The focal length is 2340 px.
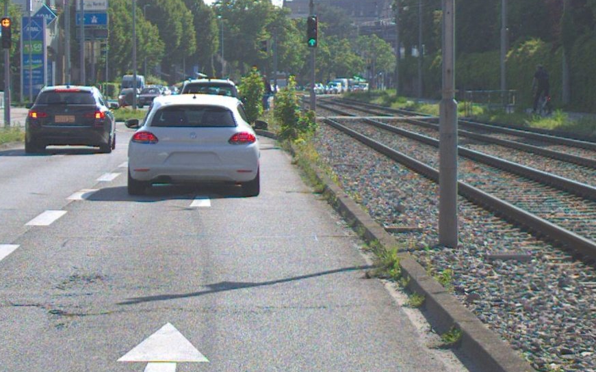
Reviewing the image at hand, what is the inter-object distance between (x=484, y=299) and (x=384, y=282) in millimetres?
1743

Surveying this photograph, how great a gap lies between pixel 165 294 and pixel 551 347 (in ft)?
13.6

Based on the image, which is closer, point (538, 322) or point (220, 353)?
point (220, 353)

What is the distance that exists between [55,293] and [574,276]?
160 inches

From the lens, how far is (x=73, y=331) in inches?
568

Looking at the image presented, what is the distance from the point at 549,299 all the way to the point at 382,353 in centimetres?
280

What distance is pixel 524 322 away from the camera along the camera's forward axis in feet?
47.6

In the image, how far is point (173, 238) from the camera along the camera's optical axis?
2232 cm

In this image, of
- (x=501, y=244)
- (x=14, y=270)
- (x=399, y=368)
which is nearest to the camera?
(x=399, y=368)

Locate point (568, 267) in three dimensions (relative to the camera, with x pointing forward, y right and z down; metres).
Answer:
(18.66, 2.14, 0.64)

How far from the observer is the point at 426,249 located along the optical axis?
1995 centimetres

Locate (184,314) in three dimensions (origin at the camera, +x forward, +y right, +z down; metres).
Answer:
(15.35, -0.74, 0.84)

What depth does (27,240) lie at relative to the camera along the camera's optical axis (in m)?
22.1

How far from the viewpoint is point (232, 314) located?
604 inches

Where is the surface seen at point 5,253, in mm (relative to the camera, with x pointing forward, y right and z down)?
(20276, -2540, 582)

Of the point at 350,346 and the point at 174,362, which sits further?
the point at 350,346

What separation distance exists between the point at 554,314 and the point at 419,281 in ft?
9.05

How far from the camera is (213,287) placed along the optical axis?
56.4 feet

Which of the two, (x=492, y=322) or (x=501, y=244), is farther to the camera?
(x=501, y=244)

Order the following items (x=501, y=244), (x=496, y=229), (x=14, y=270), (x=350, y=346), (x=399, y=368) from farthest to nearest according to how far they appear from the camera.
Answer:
(x=496, y=229), (x=501, y=244), (x=14, y=270), (x=350, y=346), (x=399, y=368)

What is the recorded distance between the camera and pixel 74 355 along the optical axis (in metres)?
13.1

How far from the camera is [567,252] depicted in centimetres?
2035

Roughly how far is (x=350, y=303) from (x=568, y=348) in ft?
9.60
